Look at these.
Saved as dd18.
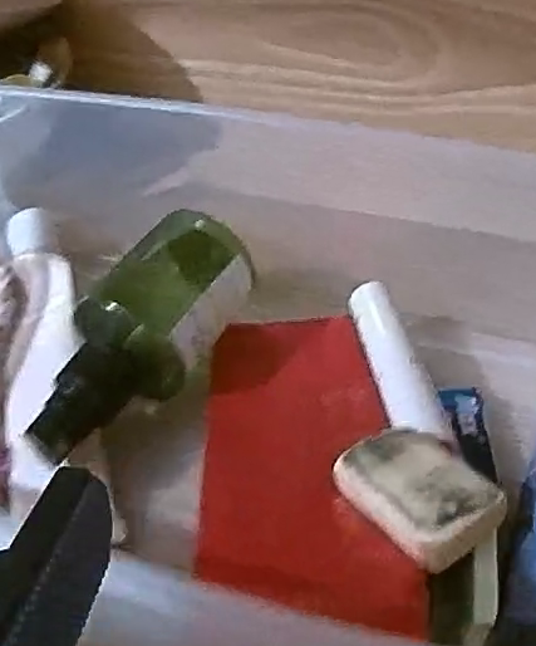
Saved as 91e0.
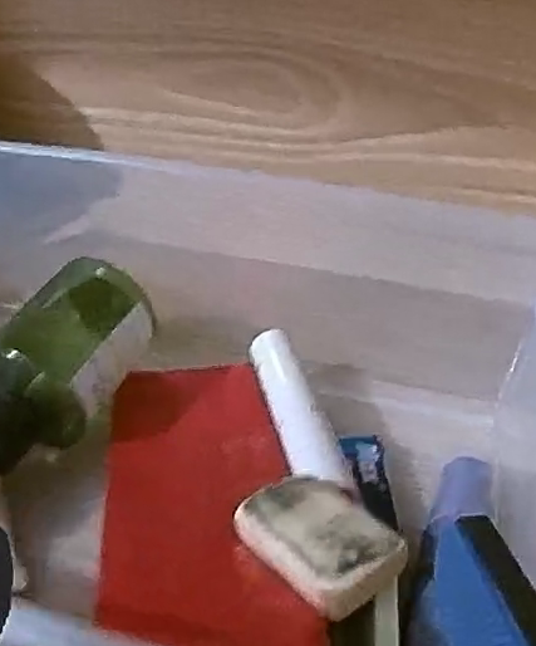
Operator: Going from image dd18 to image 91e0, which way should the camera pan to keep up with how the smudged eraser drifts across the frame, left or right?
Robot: left
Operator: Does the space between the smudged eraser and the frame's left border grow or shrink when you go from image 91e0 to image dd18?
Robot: grow
